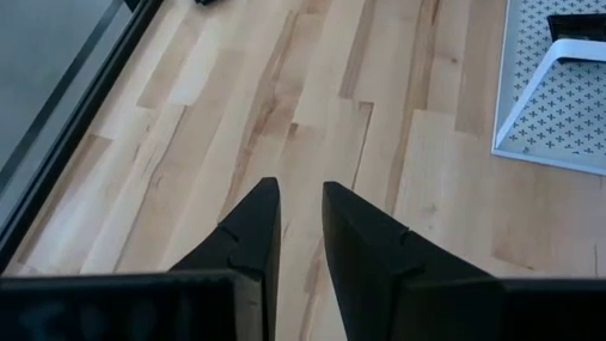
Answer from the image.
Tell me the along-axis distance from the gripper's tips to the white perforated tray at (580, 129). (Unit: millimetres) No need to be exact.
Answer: That'd be 260 millimeters.
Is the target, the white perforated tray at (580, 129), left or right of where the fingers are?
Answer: Going by the photo, right.
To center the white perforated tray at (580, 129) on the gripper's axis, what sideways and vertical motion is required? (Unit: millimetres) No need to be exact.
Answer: Move 297 millimeters to the right and 74 millimeters down.
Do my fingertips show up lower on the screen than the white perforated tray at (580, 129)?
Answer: Yes.
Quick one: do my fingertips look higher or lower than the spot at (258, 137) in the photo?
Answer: In the photo, the fingertips appear lower than the spot at (258, 137).
